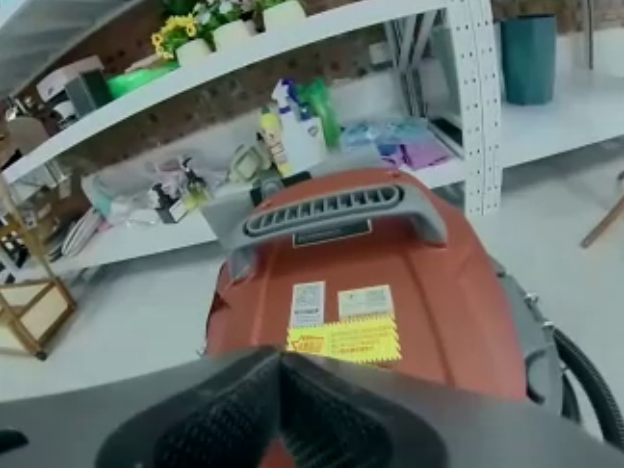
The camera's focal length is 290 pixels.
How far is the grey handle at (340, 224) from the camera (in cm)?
18.5
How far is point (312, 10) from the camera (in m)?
1.065
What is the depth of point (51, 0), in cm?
64.2
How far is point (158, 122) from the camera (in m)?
1.383
